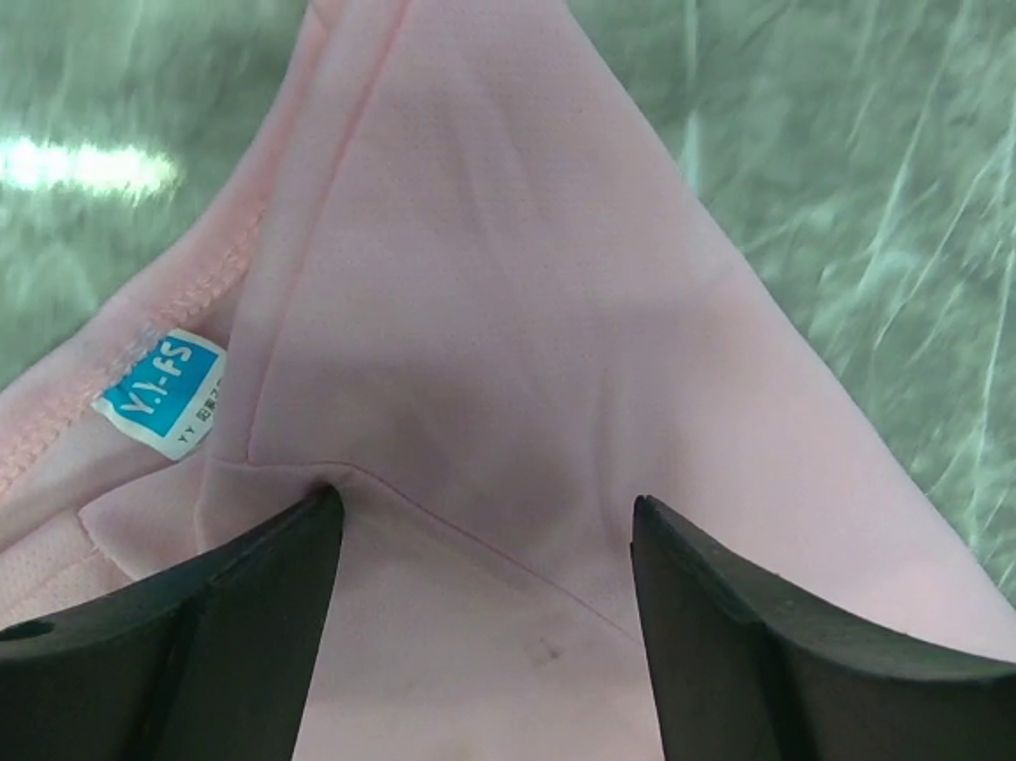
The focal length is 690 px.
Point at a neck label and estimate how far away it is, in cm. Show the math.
Position in the image: (162, 391)
Edge pixels: (132, 439), (212, 343)
Span in pixels = sqrt((212 - 132)^2 + (439 - 343)^2) = 125 px
Real span: about 2.4 cm
Depth = focal length * real span / span in pixels = 690 * 2.4 / 125 = 13.2 cm
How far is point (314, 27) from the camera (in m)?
0.124
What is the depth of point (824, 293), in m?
0.179
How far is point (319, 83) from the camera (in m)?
0.126
